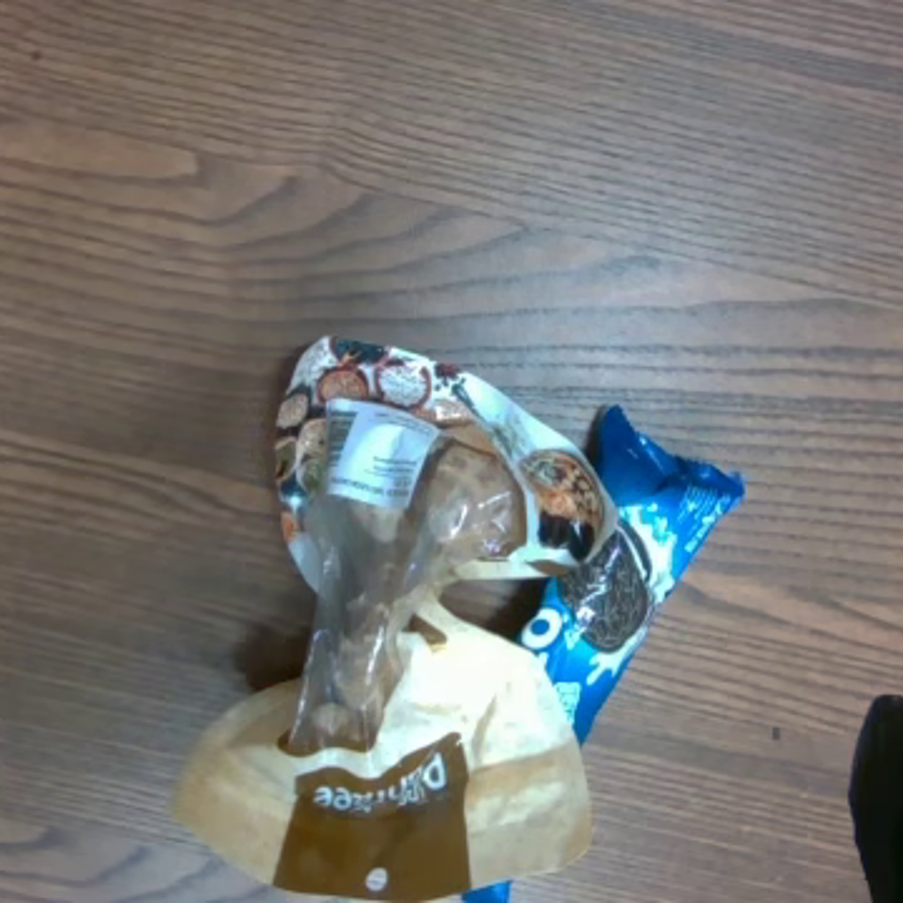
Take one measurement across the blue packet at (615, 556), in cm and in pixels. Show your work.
Physical size ≈ 9.4 cm
Opposite edges: (548, 676), (671, 458)
Apparent size = √((671 - 548)² + (676 - 458)²) = 250 px
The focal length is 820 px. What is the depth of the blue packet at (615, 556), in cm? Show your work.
Distance = focal length · physical size / apparent size = 820 · 9.4 / 250 = 30.8 cm
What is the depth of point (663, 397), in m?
0.327
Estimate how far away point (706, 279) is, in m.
0.324
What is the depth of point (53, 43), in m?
0.312
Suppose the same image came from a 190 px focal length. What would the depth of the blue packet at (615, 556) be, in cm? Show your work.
Distance = focal length · physical size / apparent size = 190 · 9.4 / 250 = 7.1 cm
